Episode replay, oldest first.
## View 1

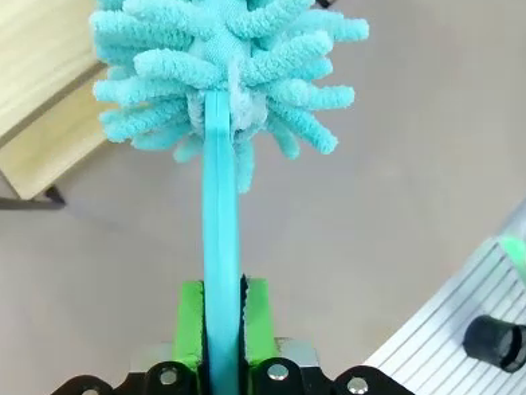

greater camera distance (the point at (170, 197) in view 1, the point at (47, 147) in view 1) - The point at (170, 197) in view 1
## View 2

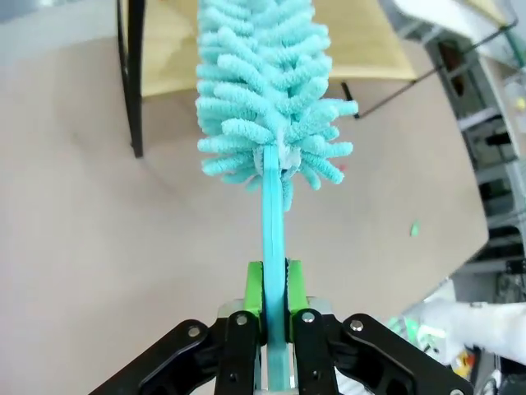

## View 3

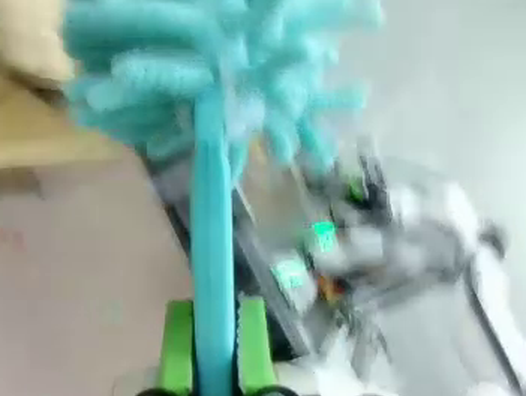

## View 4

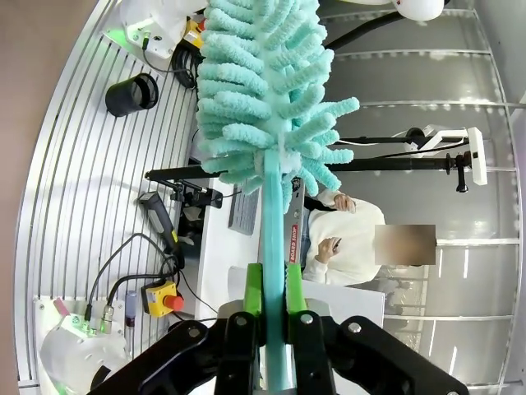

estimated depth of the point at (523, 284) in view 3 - 279.0 cm
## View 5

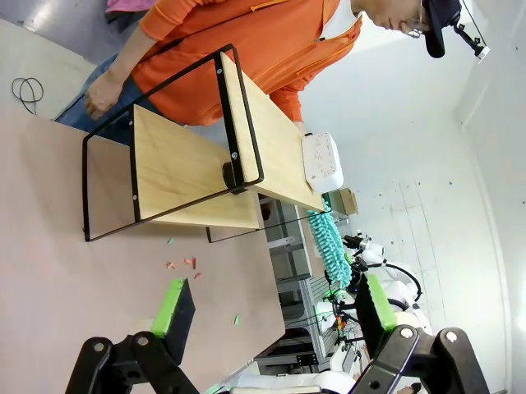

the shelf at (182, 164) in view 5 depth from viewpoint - 54.4 cm
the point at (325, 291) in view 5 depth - 237.8 cm
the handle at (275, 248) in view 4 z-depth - 12.9 cm
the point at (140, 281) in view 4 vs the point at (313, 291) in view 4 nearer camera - The point at (313, 291) in view 4
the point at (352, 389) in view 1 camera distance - 9.9 cm
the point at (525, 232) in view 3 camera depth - 274.2 cm
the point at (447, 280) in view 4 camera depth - 206.1 cm
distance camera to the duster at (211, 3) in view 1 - 12.8 cm
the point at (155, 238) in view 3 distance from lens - 114.8 cm
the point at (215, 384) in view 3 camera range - 12.2 cm
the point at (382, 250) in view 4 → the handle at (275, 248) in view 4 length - 143.7 cm
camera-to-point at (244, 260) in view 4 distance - 96.7 cm
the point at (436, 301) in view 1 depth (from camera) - 76.9 cm
